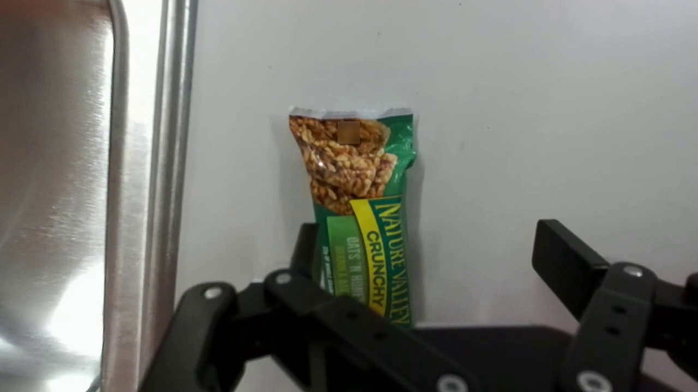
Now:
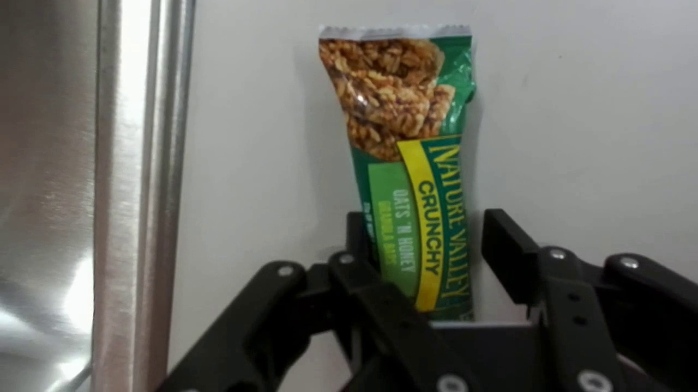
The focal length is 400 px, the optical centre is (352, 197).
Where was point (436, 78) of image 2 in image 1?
[383, 147]
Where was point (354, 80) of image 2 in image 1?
[317, 149]
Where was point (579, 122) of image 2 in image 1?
[506, 177]
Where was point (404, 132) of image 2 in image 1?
[355, 193]
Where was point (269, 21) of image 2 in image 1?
[252, 100]
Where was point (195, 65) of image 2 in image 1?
[191, 135]
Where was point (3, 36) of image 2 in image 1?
[30, 113]
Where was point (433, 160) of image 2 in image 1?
[378, 215]
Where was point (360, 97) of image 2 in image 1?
[320, 163]
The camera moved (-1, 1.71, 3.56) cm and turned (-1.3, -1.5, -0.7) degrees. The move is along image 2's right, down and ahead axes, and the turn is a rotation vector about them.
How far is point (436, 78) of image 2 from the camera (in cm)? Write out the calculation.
Match in image 1: (383, 147)
Lens distortion: small
Without the rotation = (383, 147) rotated by (1.3, 1.5, 0.7) degrees = (394, 138)
Parallax in y = 138 - 78 = 60 px
Pixels from centre = 138 - 197 = -59 px
Depth = (focal length * move down - pixels from centre * move ahead) / parallax = (400 * 1.71 - (-59) * 3.56) / 60 = (684 - (-210.04)) / 60 = 894.04 / 60 = 14.9 cm
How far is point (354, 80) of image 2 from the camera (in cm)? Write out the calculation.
Match in image 1: (317, 149)
Lens distortion: small
Without the rotation = (317, 149) rotated by (1.3, 1.5, 0.7) degrees = (328, 140)
Parallax in y = 140 - 80 = 60 px
Pixels from centre = 140 - 197 = -57 px
Depth = (focal length * move down - pixels from centre * move ahead) / parallax = (400 * 1.71 - (-57) * 3.56) / 60 = (684 - (-202.92)) / 60 = 886.92 / 60 = 14.8 cm
